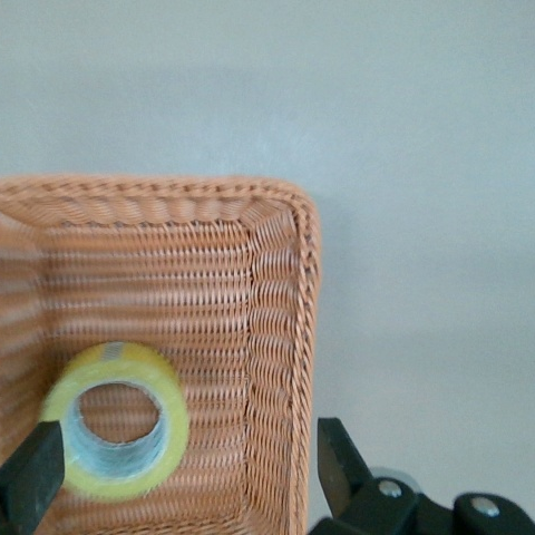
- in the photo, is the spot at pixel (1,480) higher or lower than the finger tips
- Lower.
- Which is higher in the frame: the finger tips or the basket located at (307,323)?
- The basket located at (307,323).
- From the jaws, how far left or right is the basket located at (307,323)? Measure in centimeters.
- Right: 7.5 centimeters.
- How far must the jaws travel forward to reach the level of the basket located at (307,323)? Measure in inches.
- About 5.8 inches.
